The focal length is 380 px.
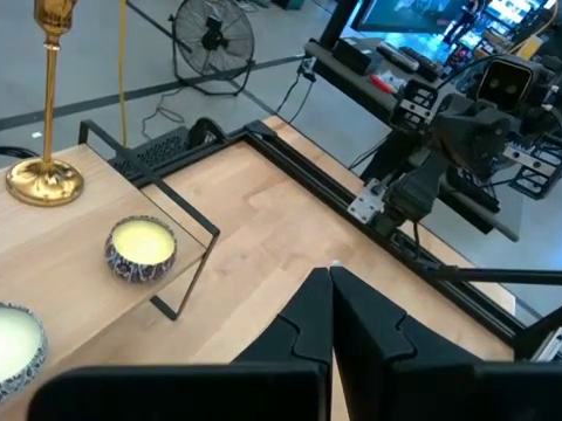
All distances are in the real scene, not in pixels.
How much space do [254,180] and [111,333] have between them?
1.351 ft

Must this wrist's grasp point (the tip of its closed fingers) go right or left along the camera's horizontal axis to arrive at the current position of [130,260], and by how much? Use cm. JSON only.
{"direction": "left", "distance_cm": 14.1}

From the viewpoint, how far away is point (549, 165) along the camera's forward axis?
1.123ft

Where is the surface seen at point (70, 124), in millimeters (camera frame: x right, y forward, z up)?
(-994, 1811, 407)

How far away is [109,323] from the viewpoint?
1.036 feet

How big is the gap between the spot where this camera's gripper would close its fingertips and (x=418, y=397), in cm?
6.2

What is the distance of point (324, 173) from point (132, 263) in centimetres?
60.6

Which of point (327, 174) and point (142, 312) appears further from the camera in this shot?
point (327, 174)

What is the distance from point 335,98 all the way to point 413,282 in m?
2.94

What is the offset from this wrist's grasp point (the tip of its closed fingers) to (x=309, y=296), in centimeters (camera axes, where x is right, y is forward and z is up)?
(-0.6, -2.5, 0.1)

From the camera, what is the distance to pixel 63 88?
1970mm

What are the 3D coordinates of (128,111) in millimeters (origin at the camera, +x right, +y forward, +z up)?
(-843, 2112, 546)

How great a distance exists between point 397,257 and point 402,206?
0.410 feet

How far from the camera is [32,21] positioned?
225.6cm

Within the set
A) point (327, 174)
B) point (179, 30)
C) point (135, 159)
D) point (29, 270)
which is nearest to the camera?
point (29, 270)

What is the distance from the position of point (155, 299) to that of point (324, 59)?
85.2cm

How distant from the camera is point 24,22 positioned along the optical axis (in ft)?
7.27

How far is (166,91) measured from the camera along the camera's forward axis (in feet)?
7.92

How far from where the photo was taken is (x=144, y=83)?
7.765 ft

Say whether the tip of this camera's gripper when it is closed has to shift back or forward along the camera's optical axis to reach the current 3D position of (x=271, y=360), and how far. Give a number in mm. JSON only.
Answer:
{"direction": "back", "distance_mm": 51}

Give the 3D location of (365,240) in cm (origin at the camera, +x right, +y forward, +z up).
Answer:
(17.9, 79.5, -6.3)

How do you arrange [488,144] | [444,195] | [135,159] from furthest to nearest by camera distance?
1. [444,195]
2. [135,159]
3. [488,144]

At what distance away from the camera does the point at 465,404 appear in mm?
36

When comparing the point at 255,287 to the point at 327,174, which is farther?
the point at 327,174

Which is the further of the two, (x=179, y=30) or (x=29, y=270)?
(x=179, y=30)

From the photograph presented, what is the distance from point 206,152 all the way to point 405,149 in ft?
1.74

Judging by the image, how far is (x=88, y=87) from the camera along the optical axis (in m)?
2.06
